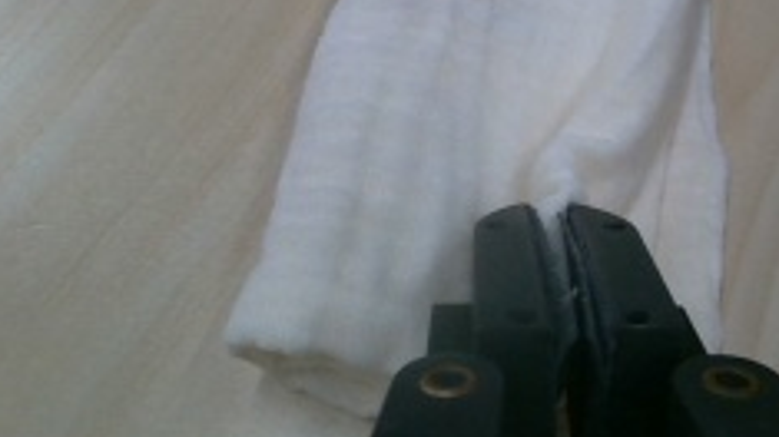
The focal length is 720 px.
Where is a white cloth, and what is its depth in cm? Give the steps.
Location: (512, 87)
Edge pixels: (299, 119), (714, 119)
Size in pixels = 714 - 299 = 415 px
Real size ≈ 7.6 cm
Depth = focal length · real size / size in pixels = 720 · 7.6 / 415 = 13.2 cm
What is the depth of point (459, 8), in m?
0.139
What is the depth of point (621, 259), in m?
0.086
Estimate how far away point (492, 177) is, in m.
0.112
